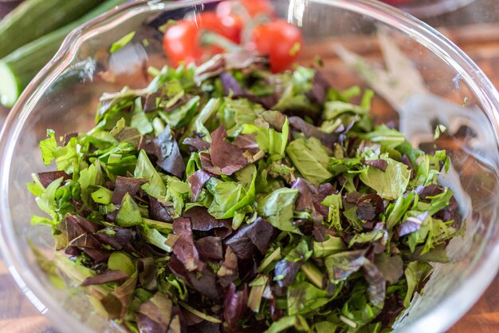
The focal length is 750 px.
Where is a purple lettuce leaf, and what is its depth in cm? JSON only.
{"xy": [186, 245], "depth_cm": 38.7}
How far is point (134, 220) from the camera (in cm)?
39.6
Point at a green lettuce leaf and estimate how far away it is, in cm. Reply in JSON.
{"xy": [387, 180], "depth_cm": 41.9}
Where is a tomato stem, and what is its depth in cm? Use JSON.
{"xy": [218, 41], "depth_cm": 53.3}
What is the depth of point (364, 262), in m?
0.376
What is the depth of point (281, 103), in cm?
47.9
